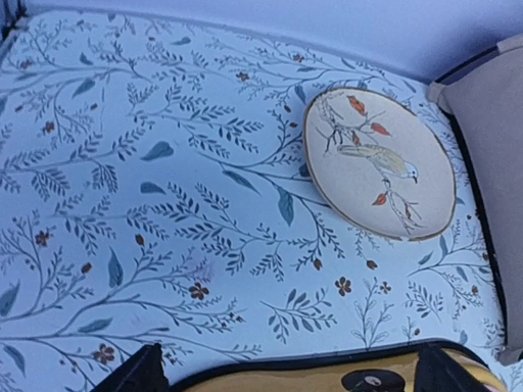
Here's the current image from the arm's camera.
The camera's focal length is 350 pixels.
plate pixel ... (379,163)
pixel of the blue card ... Not visible
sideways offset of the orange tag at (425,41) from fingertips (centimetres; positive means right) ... Not in view
